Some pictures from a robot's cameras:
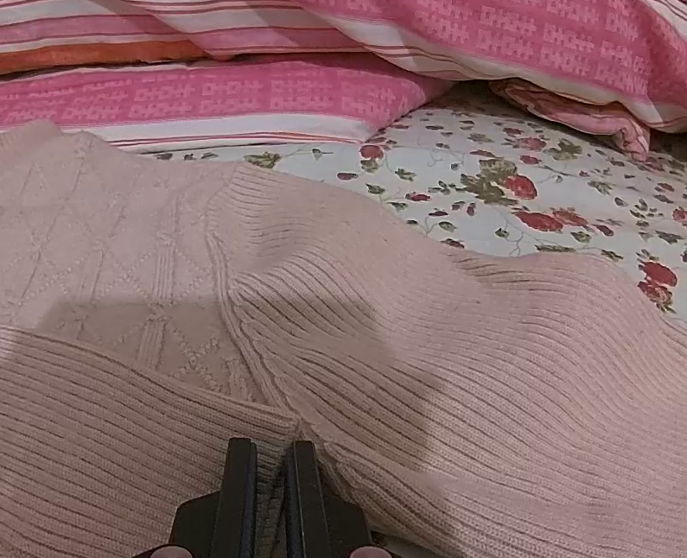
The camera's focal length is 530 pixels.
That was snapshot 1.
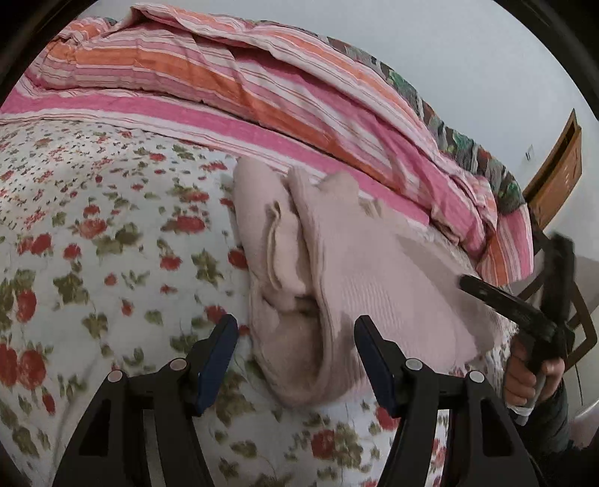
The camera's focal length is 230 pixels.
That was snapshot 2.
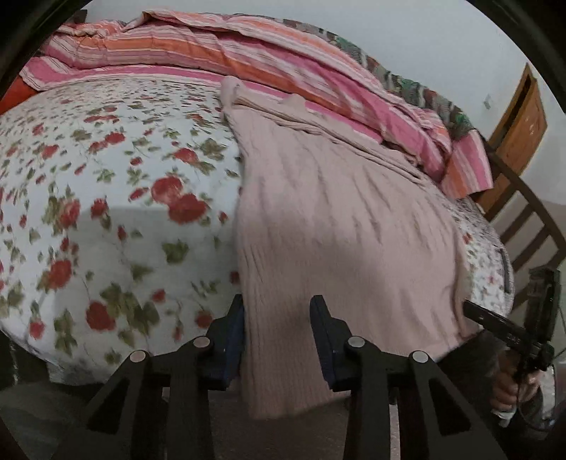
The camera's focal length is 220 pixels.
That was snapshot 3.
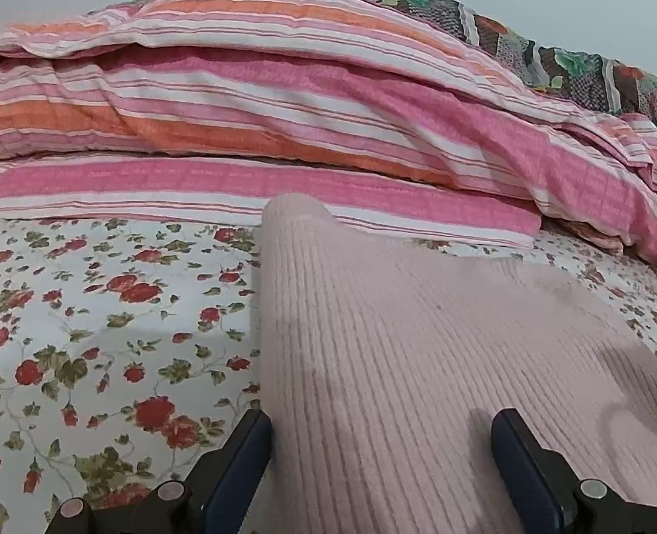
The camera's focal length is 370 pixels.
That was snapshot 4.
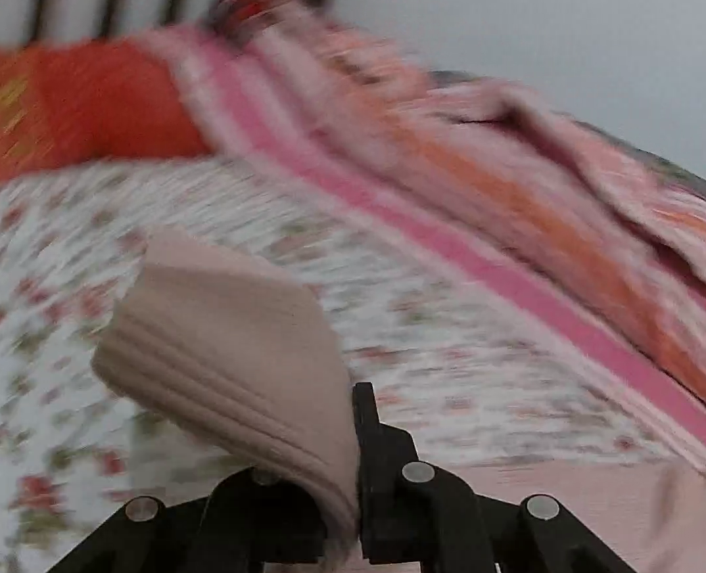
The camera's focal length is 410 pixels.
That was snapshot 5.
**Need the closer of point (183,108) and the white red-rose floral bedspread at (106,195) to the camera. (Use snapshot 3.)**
white red-rose floral bedspread at (106,195)

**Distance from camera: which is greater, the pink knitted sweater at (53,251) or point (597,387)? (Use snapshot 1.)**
pink knitted sweater at (53,251)

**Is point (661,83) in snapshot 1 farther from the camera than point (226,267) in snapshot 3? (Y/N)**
Y

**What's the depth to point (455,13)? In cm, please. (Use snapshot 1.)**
28.1

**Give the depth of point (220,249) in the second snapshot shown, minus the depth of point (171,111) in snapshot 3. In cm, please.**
-3.0

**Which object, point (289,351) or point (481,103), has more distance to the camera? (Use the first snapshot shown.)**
point (481,103)

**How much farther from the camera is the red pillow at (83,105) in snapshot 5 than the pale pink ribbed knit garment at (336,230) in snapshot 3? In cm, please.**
20.9

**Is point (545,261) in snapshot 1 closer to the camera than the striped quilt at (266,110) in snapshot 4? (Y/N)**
Y

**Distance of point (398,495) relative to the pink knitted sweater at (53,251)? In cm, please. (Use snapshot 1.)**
14.9

